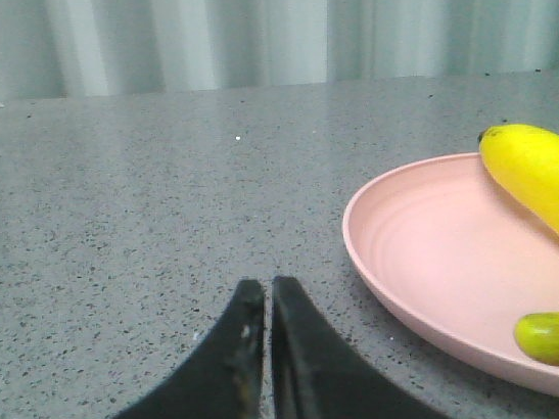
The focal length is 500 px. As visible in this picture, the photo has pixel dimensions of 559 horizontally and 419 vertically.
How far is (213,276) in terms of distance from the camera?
276mm

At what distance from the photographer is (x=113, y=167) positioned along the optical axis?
431mm

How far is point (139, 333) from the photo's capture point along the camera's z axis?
0.776ft

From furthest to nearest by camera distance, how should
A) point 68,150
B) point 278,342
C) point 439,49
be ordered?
point 439,49 → point 68,150 → point 278,342

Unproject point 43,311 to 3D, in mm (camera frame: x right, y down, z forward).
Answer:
(-119, 51, 254)

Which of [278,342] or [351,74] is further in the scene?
[351,74]

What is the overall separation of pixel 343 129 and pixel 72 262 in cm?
29.9

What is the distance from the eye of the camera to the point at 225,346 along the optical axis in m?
0.08

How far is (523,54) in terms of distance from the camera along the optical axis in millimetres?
657

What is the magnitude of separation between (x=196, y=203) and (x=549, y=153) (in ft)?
0.73

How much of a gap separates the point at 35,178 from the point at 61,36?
323 millimetres

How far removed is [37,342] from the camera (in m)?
0.23

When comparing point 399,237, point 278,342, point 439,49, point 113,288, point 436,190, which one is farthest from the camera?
point 439,49

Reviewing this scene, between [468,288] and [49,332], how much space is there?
20.4 centimetres

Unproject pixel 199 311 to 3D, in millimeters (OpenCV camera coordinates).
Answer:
(-39, 50, 250)

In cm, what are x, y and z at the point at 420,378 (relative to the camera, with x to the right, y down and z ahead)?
(5.7, 6.8, 20.8)

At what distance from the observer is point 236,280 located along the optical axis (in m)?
0.27

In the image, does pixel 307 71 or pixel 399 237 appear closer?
pixel 399 237

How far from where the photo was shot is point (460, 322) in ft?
0.76

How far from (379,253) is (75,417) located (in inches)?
6.52

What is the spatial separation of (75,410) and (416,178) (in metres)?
0.23

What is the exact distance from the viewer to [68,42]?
65.6 centimetres

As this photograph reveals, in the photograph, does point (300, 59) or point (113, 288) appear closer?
point (113, 288)
